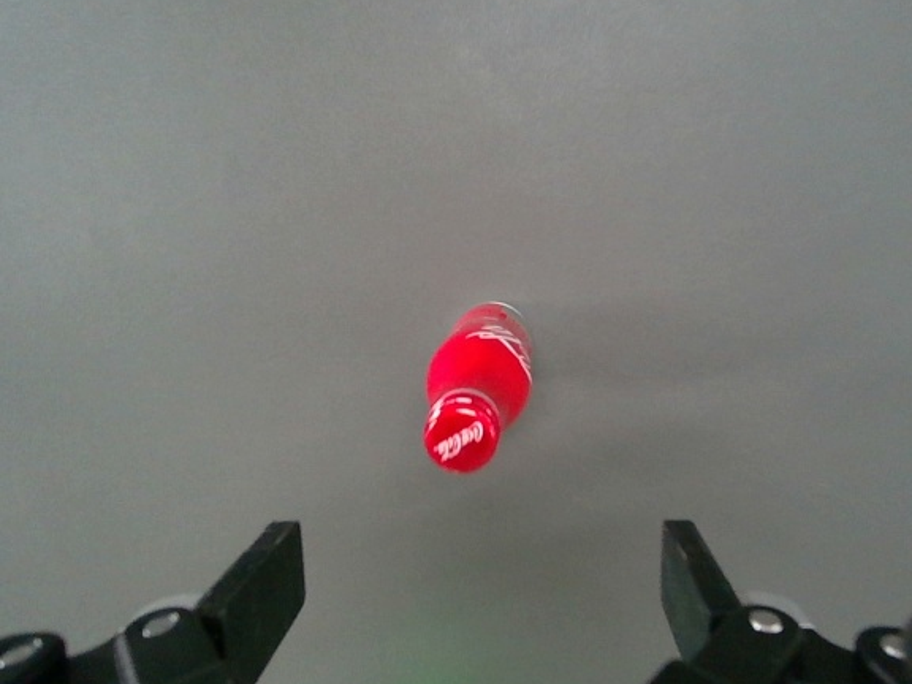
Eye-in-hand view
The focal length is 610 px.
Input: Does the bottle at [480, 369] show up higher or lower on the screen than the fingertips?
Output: The bottle at [480, 369] is higher in the 2D image.
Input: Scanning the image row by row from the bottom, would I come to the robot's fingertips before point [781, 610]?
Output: No.
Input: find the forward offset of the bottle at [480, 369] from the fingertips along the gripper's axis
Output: 11.3cm from the fingertips.
